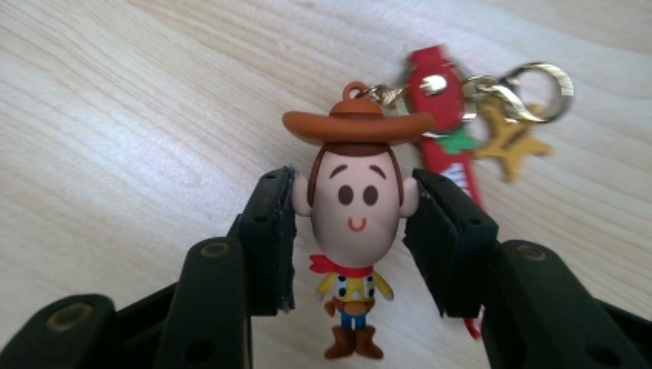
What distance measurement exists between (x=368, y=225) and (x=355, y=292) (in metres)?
0.018

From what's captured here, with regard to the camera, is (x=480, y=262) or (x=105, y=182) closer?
(x=480, y=262)

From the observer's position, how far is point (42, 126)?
12.8cm

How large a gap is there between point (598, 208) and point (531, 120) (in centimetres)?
4.5

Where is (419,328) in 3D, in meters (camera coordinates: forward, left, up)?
(0.137, -0.038, -0.059)

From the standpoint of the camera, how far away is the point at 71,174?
130mm

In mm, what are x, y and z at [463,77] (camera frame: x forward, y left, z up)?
(124, -51, 40)

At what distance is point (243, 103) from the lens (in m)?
0.126

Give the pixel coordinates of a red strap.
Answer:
(440, 116)

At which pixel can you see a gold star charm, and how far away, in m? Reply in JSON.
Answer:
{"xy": [509, 142], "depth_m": 0.124}

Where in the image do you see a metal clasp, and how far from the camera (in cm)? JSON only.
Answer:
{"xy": [542, 86], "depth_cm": 12.4}

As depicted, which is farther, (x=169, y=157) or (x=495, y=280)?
(x=169, y=157)

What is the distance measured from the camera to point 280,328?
137 millimetres

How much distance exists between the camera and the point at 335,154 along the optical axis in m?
0.082

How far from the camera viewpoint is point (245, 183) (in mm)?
130

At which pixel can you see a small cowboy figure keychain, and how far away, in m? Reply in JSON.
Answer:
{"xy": [354, 202], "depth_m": 0.080}

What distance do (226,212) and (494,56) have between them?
4.62 inches

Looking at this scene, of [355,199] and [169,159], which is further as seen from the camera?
[169,159]

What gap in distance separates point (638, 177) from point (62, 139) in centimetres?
22.3

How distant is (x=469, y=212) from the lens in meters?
0.073

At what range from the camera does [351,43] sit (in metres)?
0.123
